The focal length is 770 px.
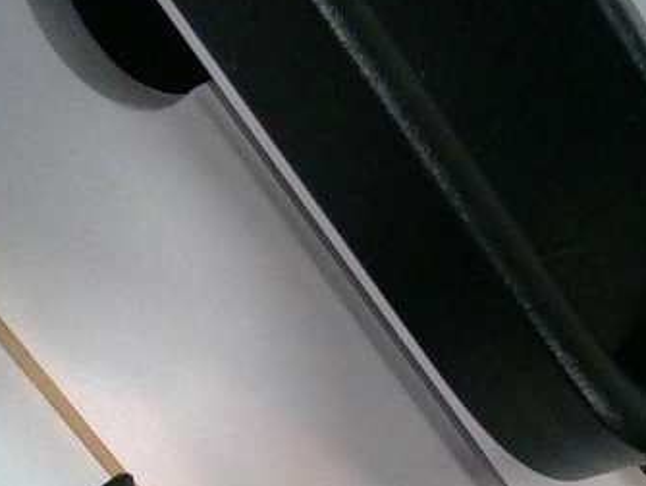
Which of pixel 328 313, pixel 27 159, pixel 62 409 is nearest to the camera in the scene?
pixel 328 313

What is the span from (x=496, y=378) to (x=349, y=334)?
0.053 meters

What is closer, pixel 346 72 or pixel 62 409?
pixel 346 72

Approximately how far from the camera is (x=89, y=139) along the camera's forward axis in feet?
0.442

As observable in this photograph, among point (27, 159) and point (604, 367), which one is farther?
point (27, 159)

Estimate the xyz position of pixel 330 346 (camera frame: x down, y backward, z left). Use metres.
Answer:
(0.017, -0.124, -0.001)

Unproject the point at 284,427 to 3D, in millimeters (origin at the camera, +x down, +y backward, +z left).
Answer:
(34, -142, 7)

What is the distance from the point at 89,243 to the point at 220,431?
0.045 metres

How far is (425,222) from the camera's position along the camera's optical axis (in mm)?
66

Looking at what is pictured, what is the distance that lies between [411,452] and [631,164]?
0.233 ft

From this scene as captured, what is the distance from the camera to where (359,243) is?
0.233ft

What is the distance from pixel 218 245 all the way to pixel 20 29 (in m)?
0.047

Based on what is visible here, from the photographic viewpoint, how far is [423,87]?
0.068 meters

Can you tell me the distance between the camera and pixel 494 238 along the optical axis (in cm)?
6.4

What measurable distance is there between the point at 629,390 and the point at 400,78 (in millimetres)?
33

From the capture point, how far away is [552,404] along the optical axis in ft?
0.216

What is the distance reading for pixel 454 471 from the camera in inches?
4.74

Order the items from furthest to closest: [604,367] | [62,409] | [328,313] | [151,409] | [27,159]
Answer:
[62,409] > [151,409] > [27,159] > [328,313] > [604,367]

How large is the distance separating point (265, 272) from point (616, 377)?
0.229 ft

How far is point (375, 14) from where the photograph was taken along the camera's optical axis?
67 millimetres

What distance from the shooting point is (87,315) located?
16.7 centimetres

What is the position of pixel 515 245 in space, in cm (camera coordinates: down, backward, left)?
(0.0, -6.5, -1.6)

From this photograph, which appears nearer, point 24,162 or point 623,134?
point 623,134
